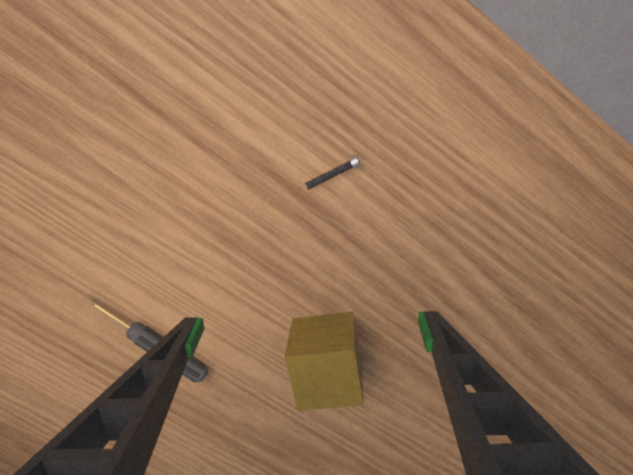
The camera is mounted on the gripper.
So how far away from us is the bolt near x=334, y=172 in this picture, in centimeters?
About 30.7 centimeters
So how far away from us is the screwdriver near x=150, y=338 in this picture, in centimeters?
About 36.3 centimeters
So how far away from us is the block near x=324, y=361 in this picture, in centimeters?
About 31.7 centimeters
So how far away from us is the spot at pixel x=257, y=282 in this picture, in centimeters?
About 35.1 centimeters
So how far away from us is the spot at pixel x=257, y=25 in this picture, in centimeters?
About 28.1 centimeters
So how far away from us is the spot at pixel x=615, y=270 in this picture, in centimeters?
About 32.9 centimeters
